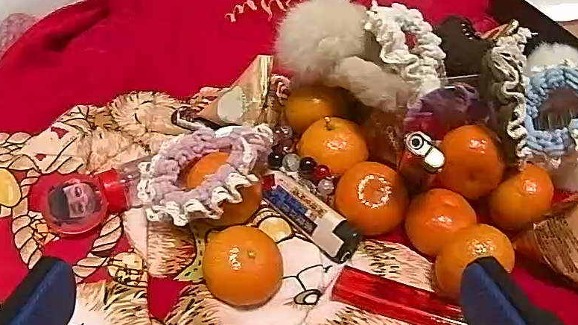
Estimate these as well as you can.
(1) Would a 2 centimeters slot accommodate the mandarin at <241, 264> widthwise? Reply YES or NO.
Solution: NO
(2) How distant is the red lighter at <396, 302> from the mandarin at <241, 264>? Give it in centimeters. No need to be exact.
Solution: 7 centimeters
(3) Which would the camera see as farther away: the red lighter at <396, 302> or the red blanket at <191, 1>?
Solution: the red blanket
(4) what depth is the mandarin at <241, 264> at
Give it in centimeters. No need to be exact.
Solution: 19 centimeters
